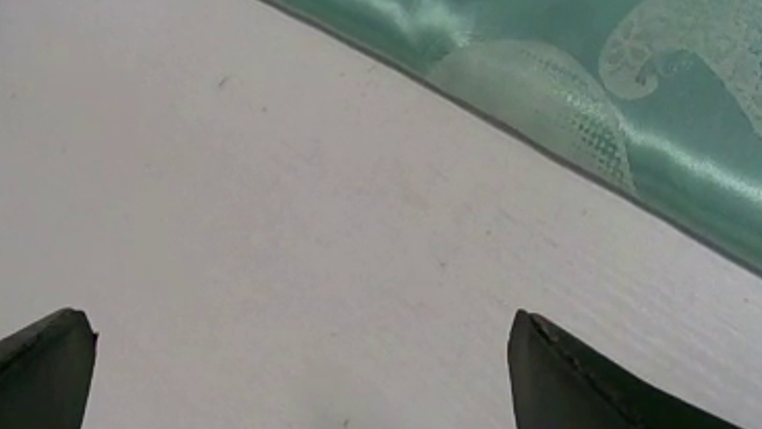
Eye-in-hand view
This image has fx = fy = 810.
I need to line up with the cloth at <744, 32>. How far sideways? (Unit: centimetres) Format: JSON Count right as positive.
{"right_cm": 11.6}

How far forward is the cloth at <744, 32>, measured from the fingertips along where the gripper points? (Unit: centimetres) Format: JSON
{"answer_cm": 10.0}

